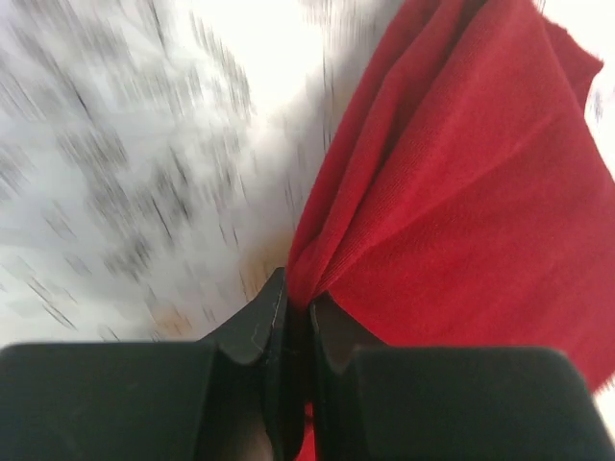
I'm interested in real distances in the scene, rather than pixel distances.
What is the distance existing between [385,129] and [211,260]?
7.9cm

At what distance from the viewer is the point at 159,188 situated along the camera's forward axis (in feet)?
0.42

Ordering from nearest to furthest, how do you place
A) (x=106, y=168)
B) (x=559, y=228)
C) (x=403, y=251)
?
(x=106, y=168)
(x=403, y=251)
(x=559, y=228)

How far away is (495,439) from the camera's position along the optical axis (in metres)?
0.03

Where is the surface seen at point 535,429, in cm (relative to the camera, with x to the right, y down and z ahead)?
(1.9, 1.5, 2.9)

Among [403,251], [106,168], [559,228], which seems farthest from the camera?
[559,228]

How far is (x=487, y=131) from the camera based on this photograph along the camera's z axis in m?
0.14

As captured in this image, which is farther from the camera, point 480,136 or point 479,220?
point 479,220

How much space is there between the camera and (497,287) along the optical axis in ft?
0.62

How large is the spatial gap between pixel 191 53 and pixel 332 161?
0.179ft

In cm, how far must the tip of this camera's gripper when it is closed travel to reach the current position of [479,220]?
8.3

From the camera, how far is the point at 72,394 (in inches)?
1.23

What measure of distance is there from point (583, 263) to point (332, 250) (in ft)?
0.56

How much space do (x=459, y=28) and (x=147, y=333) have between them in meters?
0.16

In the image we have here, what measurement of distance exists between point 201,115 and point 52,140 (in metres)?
0.04

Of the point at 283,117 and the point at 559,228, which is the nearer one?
the point at 283,117

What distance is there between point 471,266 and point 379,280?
50 mm

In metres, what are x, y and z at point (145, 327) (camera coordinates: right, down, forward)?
(-0.061, 0.037, 0.148)

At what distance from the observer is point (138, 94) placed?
0.11m

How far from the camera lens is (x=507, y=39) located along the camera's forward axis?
0.12m

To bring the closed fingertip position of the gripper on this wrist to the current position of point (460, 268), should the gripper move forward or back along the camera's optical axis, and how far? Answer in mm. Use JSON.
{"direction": "forward", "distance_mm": 23}

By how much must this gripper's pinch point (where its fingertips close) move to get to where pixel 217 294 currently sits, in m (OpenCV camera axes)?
(-0.032, 0.006, 0.002)

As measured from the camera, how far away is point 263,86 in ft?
0.41

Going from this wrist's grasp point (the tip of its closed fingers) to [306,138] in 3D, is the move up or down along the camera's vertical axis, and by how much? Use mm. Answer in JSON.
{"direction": "up", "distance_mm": 52}

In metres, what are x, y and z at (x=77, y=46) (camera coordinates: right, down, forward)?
(-0.062, -0.052, 0.104)

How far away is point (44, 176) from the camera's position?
0.12 meters
